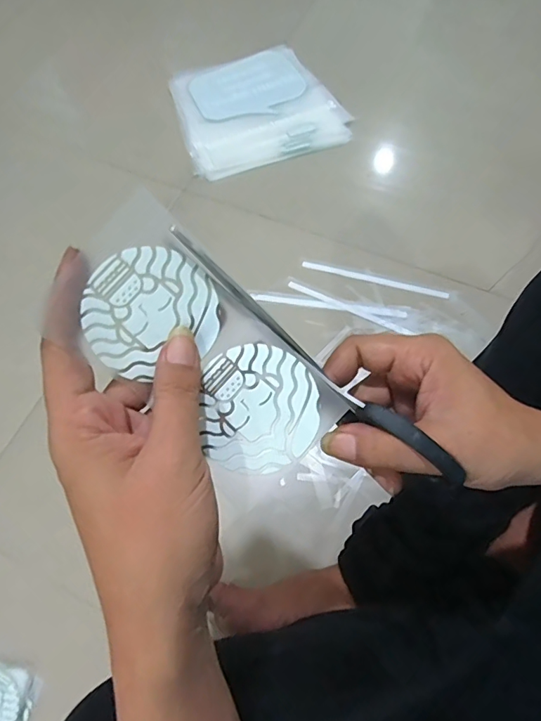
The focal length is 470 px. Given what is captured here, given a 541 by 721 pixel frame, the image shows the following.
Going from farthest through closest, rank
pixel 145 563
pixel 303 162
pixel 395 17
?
pixel 395 17 → pixel 303 162 → pixel 145 563

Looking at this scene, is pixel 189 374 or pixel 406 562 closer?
pixel 189 374

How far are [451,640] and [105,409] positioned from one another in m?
0.399

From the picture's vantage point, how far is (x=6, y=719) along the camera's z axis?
0.502 metres

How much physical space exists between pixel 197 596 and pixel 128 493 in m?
0.058

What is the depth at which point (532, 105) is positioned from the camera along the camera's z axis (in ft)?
3.225

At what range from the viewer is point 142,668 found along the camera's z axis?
0.642 feet

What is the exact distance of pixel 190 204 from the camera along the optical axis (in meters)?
0.780

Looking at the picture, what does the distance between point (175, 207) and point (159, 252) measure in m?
0.586

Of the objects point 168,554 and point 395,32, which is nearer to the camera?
point 168,554

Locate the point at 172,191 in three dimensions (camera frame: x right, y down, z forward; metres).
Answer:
(-0.167, -0.288, 0.807)

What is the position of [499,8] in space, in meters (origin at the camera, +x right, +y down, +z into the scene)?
(0.454, -0.697, 0.938)

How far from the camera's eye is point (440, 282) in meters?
0.714

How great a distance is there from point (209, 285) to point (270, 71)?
81.3cm

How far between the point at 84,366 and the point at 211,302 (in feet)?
0.233

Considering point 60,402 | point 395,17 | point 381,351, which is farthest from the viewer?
point 395,17

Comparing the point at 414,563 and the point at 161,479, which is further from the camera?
the point at 414,563

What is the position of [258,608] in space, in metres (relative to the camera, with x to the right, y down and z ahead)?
(-0.012, 0.247, 0.471)

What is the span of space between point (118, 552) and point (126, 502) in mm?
20

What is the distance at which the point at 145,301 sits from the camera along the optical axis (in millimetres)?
242

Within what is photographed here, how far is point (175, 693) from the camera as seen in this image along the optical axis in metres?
0.201

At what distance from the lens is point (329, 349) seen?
0.686 meters

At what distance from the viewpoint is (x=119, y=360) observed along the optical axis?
0.240 m
